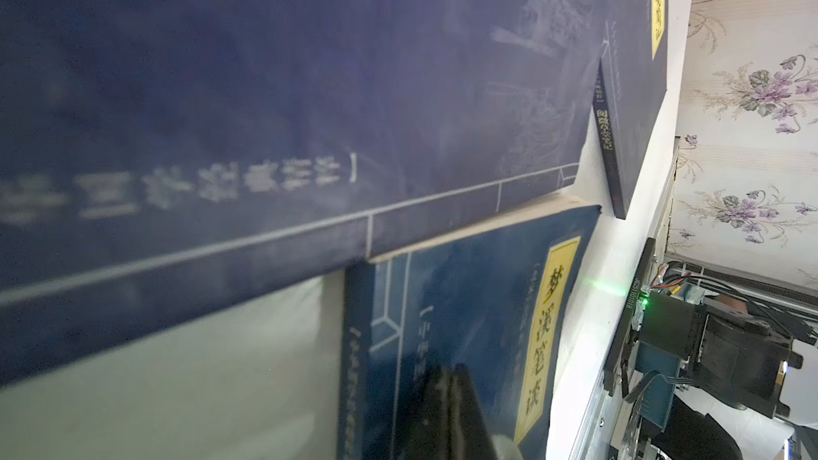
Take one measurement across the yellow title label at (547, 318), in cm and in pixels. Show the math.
Actual span ≈ 8.5 cm
Edges: (520, 441), (564, 241)
Apparent span = sqrt((564 - 520)^2 + (441 - 241)^2) = 205 px
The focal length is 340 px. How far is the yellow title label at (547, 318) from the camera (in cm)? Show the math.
Distance from the camera = focal length * actual span / apparent span = 340 * 8.5 / 205 = 14.1 cm
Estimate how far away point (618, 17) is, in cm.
16.4
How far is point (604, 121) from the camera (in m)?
0.188
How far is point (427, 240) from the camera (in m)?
0.082
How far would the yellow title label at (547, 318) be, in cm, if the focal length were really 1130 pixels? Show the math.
Distance from the camera = focal length * actual span / apparent span = 1130 * 8.5 / 205 = 46.9 cm
